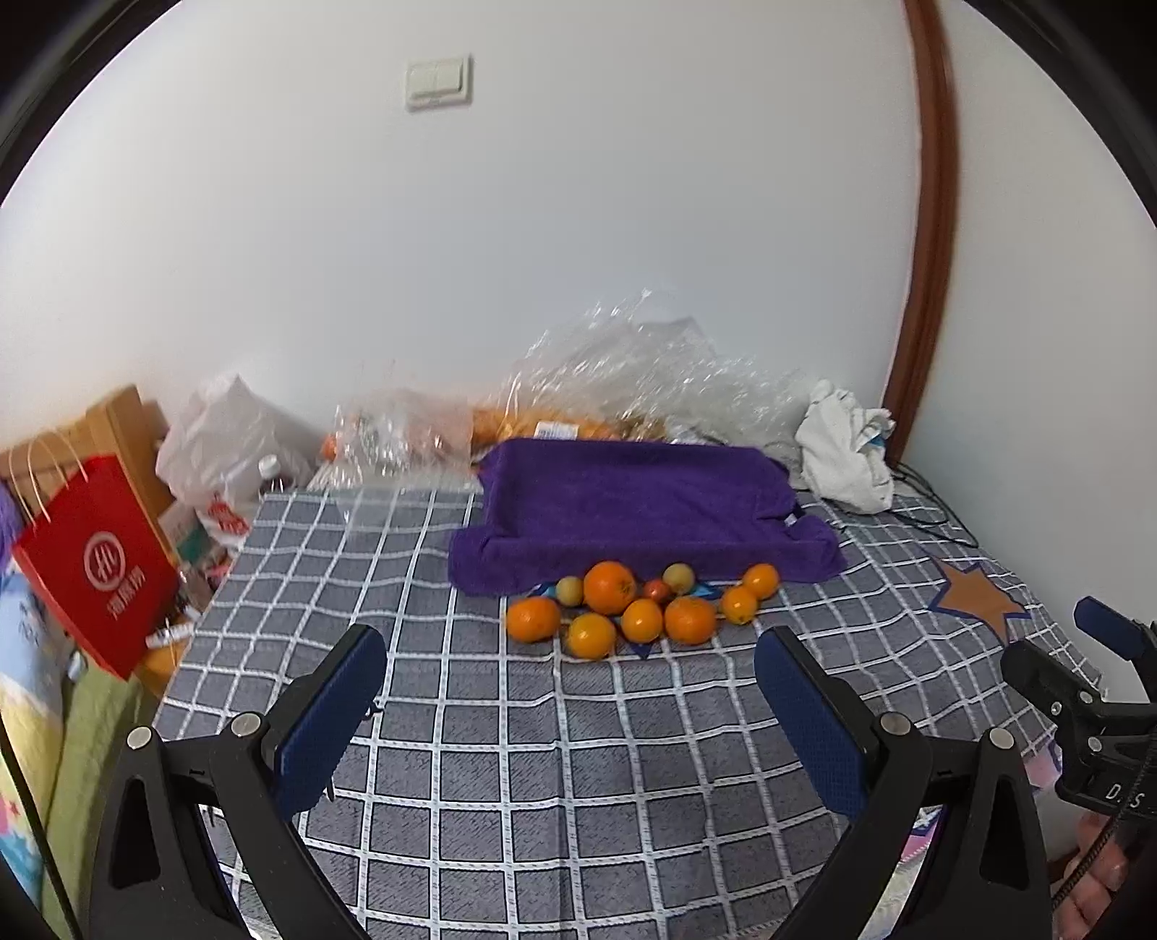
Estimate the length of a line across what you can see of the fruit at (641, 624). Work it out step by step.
Real span ≈ 3.7 cm
Edge pixels: (641, 597), (641, 645)
Span in the image = 645 - 597 = 48 px
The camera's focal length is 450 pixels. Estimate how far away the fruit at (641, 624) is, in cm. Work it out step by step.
Depth = focal length · real span / span in the image = 450 · 3.7 / 48 = 34.7 cm
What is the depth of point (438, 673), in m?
0.296
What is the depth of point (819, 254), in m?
0.546
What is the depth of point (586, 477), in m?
0.533
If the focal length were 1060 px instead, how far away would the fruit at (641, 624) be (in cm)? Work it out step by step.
Depth = focal length · real span / span in the image = 1060 · 3.7 / 48 = 81.7 cm
